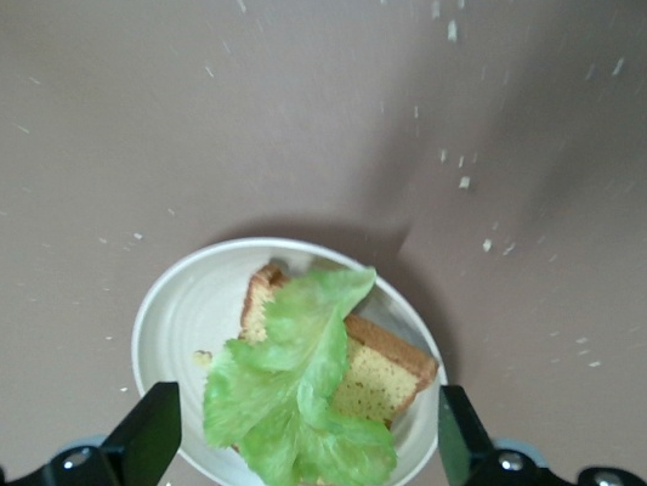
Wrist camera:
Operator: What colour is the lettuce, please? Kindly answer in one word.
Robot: Green
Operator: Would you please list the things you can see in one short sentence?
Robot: I can see a round plate, a slice of bread, a lettuce leaf and two dark gripper fingers on a speckled surface.
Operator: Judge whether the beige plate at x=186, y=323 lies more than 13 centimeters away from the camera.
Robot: Yes.
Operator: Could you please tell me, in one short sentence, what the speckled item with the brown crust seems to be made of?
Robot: It seems to be made of bread or sponge, possibly a soft foam imitation.
